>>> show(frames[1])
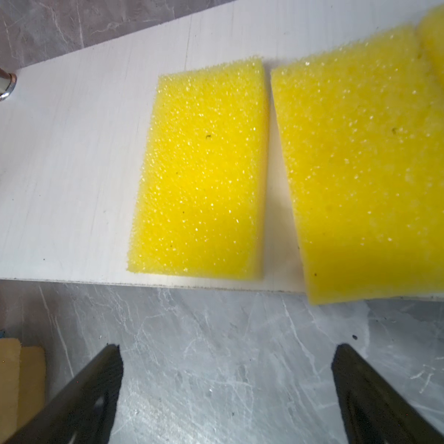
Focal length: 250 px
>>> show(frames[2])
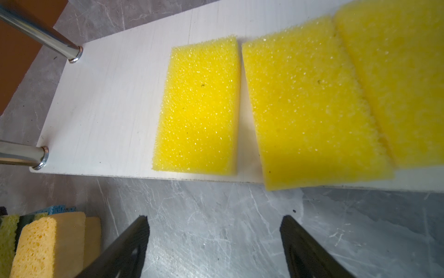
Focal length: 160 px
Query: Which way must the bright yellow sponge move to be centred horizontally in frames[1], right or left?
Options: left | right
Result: left
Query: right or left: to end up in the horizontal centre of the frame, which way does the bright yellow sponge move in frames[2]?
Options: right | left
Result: left
